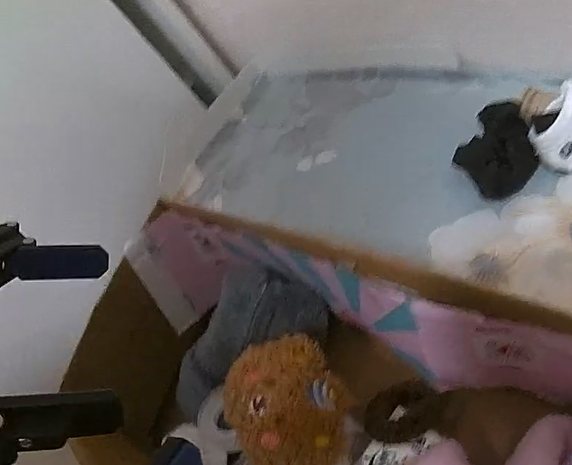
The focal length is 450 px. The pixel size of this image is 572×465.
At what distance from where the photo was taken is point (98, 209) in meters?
0.466

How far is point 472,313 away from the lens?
0.505 ft

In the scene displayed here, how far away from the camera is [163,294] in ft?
1.016

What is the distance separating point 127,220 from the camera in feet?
1.627

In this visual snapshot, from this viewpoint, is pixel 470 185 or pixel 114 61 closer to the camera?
pixel 470 185

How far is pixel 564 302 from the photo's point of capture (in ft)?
0.715

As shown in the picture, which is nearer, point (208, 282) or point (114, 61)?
point (208, 282)

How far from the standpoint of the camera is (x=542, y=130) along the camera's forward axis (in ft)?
0.826

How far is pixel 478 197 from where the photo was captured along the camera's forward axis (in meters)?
0.292

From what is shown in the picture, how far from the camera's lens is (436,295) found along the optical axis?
16.5cm

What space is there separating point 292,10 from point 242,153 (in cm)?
16.4

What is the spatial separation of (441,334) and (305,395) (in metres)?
0.066

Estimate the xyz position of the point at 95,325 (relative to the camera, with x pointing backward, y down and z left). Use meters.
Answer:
(-0.280, 0.056, 0.132)

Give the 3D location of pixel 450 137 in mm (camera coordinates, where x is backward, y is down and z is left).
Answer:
(-339, -81, -129)

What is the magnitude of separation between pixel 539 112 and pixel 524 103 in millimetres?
17

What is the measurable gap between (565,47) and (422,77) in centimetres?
14.6

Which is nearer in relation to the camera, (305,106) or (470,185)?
(470,185)
